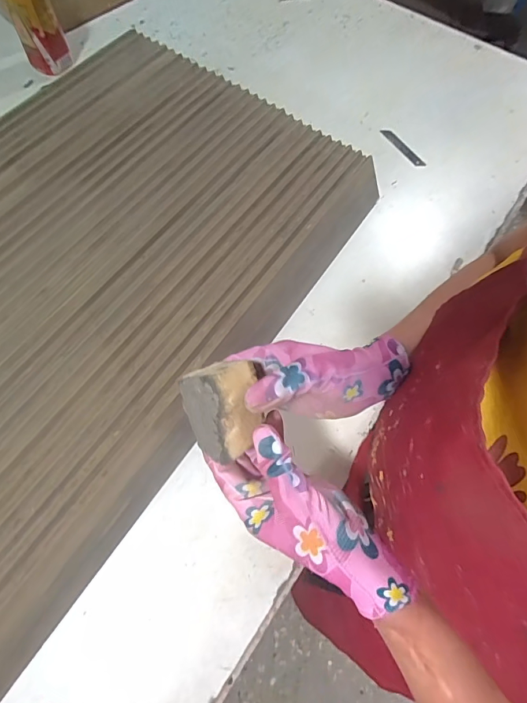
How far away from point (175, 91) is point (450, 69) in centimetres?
56.4

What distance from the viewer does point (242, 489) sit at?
296 mm

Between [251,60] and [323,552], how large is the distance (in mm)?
866

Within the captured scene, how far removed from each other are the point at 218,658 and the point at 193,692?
0.04 m

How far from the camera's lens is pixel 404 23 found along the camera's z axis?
80.4 centimetres

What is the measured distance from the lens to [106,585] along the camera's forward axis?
0.41 metres

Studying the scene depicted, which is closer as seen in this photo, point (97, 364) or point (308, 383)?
point (308, 383)

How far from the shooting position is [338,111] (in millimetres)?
722

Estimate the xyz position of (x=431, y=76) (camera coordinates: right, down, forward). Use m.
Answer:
(0.335, -0.550, 0.772)

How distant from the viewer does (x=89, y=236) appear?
1.630ft

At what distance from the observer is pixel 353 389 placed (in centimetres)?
31.0

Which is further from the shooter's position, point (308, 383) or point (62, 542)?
point (62, 542)

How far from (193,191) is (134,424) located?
323mm

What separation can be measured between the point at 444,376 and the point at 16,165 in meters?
0.61

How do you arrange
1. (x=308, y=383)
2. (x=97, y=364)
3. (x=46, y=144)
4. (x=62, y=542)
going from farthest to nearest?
1. (x=46, y=144)
2. (x=97, y=364)
3. (x=62, y=542)
4. (x=308, y=383)

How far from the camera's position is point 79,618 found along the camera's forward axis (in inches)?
15.96

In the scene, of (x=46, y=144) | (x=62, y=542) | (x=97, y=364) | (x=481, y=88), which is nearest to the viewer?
(x=62, y=542)

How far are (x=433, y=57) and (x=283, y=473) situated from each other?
915 mm

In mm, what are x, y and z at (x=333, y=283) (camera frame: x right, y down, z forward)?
(100, -98, 564)

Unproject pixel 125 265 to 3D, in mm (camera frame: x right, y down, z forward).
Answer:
(-172, -108, 486)

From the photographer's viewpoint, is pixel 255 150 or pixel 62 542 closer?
pixel 62 542

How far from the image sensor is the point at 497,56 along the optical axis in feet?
2.57

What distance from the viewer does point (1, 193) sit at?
526 mm
